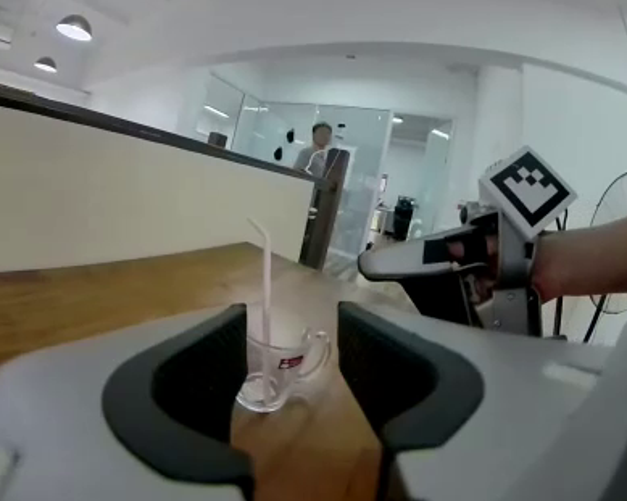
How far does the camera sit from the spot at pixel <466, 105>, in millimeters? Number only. 2720
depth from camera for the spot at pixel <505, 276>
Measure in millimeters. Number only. 155
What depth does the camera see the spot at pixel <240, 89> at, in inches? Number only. 132.9
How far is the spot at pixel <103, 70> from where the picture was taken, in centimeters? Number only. 287.8
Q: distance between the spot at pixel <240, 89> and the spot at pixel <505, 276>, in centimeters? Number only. 441.2
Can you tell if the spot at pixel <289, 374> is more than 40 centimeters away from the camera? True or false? False
